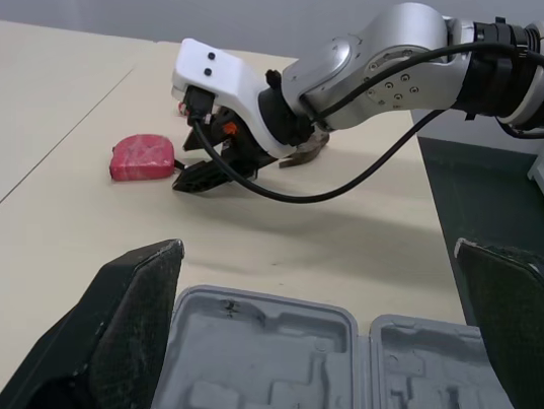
Give me the depth of the spot at (193,89). Measure in m. Digits only.
0.294
Give me the depth of the spot at (142,173). Measure in m. Digits only.
0.390
Give me the depth of the spot at (216,185). Measure in m. Digits only.
0.372
Give me the depth of the spot at (399,233). Measure in m. Digits only.
0.351
Give me the depth of the spot at (331,218). Measure in m. Digits only.
0.362
